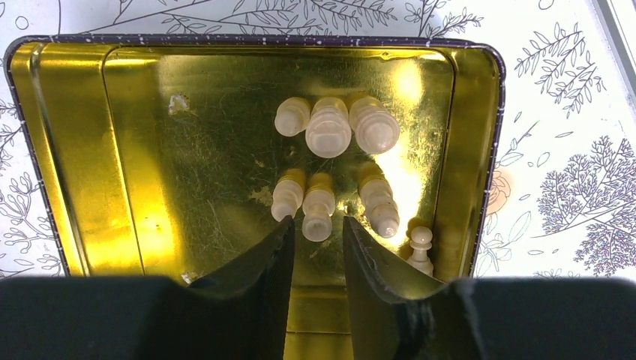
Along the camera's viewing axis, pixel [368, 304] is 7 centimetres out.
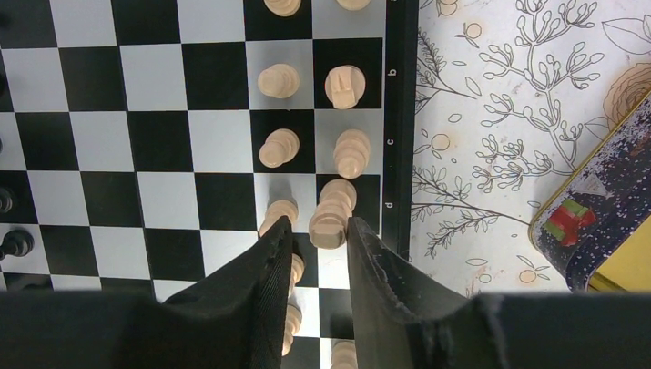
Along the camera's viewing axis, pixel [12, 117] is 20 centimetres out.
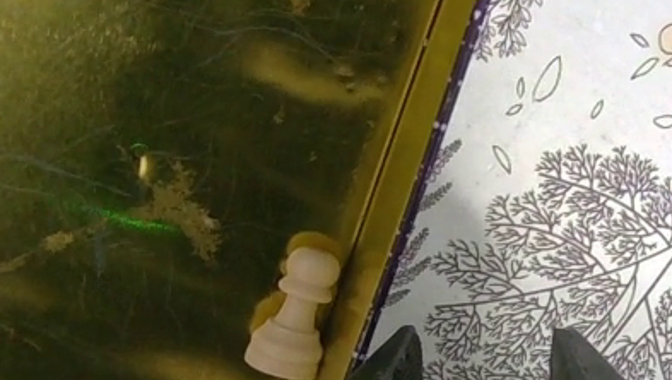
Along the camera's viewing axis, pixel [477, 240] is 18 centimetres out.
